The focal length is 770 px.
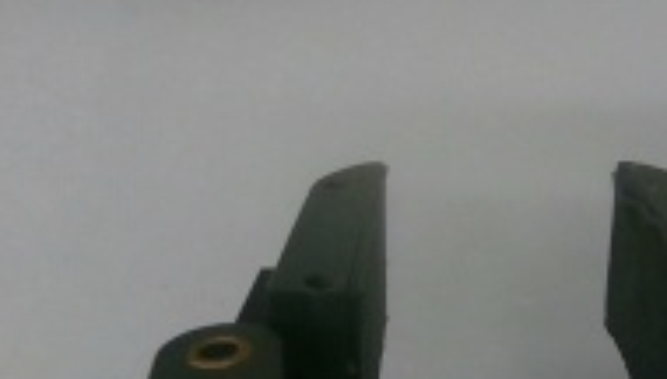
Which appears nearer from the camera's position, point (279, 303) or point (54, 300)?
point (279, 303)

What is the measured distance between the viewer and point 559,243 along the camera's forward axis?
0.438 ft

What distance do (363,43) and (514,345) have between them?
3.35 inches

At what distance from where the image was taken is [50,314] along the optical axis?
0.16 meters

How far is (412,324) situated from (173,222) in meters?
0.06

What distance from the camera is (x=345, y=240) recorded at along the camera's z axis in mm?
82

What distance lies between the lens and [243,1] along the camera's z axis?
0.673 ft

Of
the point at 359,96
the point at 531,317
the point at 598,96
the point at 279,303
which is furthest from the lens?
the point at 359,96

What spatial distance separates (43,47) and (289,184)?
9.9 cm

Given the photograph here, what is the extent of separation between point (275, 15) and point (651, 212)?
13.3 cm

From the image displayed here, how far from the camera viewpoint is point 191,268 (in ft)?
0.52

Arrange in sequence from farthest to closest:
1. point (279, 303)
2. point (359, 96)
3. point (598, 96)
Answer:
point (359, 96), point (598, 96), point (279, 303)

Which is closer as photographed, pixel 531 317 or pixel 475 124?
pixel 531 317

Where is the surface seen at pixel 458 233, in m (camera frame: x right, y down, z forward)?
(0.024, 0.008, 0.142)

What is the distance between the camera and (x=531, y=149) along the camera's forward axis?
0.15 metres

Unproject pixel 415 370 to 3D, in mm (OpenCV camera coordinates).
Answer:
(14, 31, 129)

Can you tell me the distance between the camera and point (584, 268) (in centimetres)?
12.9

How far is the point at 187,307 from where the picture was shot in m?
0.15

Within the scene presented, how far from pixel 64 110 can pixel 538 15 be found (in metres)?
0.12

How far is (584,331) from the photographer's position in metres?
0.12

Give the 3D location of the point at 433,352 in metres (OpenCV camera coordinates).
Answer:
(0.017, 0.028, 0.130)

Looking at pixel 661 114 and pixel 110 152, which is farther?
pixel 110 152

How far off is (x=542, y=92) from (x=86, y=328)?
0.337 feet
